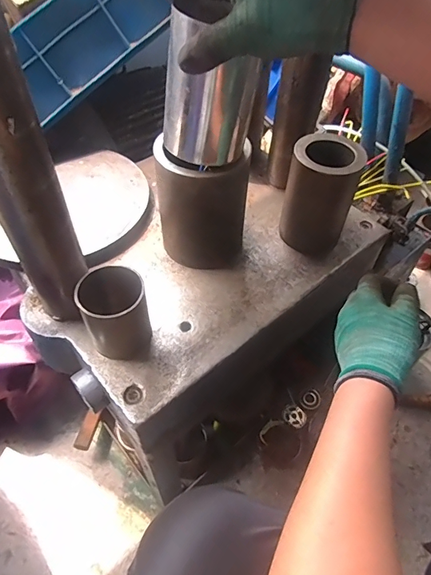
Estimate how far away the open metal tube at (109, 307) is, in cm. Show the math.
Opposite edges: (113, 265), (113, 360)
Real span ~ 10.5 cm
Apparent span = 360 - 265 = 95 px
Focal length ~ 400 px
Depth = focal length * real span / apparent span = 400 * 10.5 / 95 = 44.2 cm
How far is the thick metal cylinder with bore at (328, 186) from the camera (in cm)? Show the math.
Opposite edges: (339, 135), (297, 251)
Real span ~ 16.7 cm
Apparent span = sqrt((339 - 297)**2 + (251 - 135)**2) = 123 px
Depth = focal length * real span / apparent span = 400 * 16.7 / 123 = 54.3 cm
